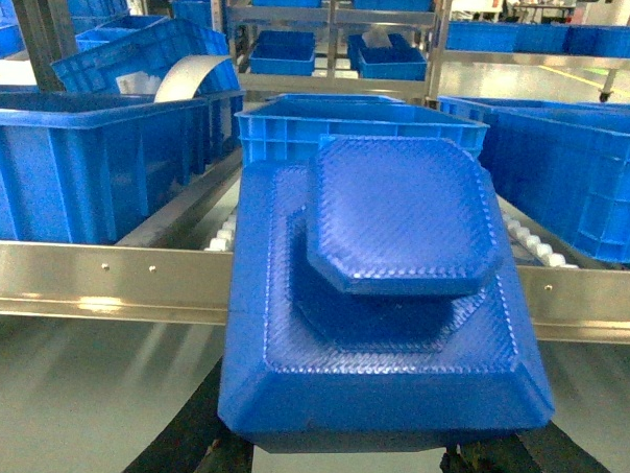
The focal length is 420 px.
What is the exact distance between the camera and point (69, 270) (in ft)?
1.654

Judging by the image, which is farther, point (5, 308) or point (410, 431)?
point (5, 308)

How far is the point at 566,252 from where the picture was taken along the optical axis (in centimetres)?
59.6

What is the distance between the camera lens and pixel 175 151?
743mm

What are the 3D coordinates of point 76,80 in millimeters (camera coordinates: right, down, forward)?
(-512, -334, 918)

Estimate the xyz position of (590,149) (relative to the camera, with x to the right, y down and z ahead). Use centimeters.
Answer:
(36.2, -11.4, 55.0)

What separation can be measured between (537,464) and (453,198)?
0.132 ft

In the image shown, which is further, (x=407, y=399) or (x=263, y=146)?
(x=263, y=146)

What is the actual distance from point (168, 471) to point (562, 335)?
0.595 meters

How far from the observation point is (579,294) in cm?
50.8

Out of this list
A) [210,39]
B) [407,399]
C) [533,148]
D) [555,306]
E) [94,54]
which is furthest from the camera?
[210,39]

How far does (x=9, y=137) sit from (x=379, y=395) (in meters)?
0.535

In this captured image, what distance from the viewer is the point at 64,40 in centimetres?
107.2

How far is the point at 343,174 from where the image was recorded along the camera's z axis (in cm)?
6.2

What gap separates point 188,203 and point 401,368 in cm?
64.4

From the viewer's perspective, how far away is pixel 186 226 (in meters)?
0.628

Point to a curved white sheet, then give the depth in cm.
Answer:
(191, 78), 83.6 cm

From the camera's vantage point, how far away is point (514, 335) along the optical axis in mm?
62
